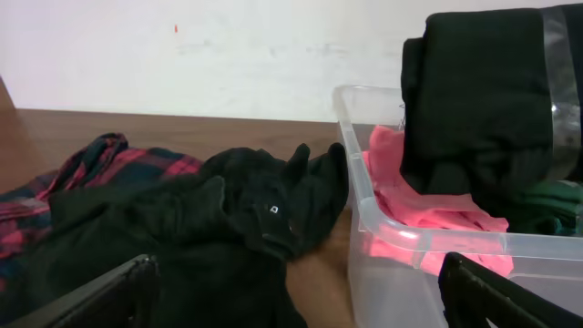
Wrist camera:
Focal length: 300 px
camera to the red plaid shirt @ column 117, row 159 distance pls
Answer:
I'd estimate 14.2 inches.
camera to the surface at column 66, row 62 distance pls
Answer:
I'd estimate 22.0 inches.
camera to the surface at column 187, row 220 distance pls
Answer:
I'd estimate 9.8 inches.
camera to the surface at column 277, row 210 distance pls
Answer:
I'd estimate 11.8 inches.
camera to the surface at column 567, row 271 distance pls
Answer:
I'd estimate 6.8 inches.
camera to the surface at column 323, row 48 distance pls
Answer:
I'd estimate 21.8 inches.
